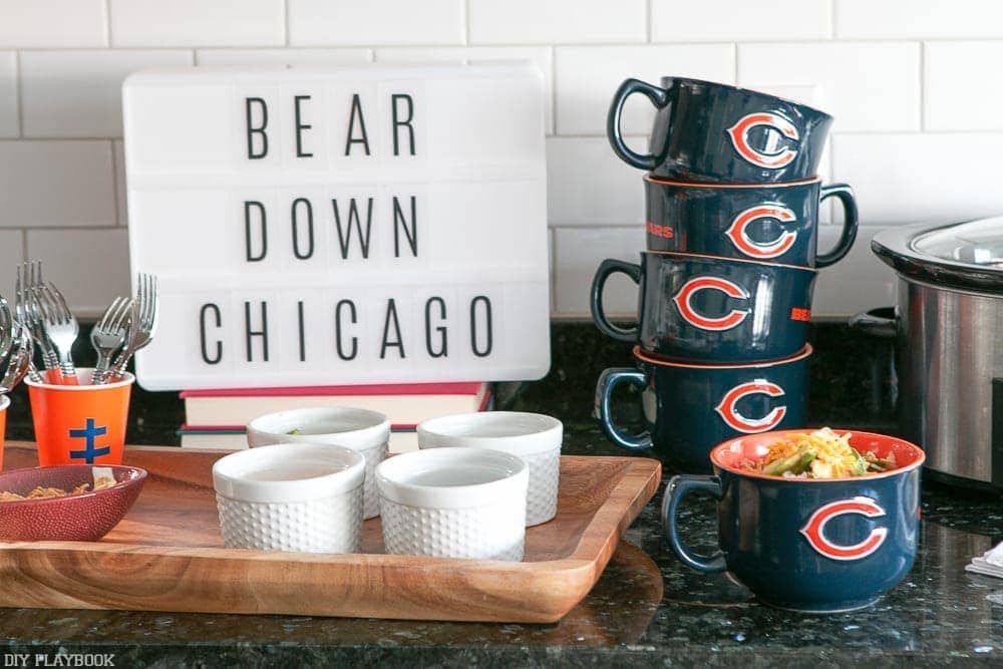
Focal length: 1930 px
Along the camera's viewing axis, the silver fork @ (137, 325) is 1408 mm out.
The textured white bowl @ (291, 497) measures 88 mm across.
Based on the photo, the length of the red book @ (328, 397) is estimated at 238 mm.
The longest visible dimension of the navy mug with red interior @ (806, 526) is 149 mm.
From where the picture was taken, the textured white bowl @ (291, 497) is about 1162 mm away.
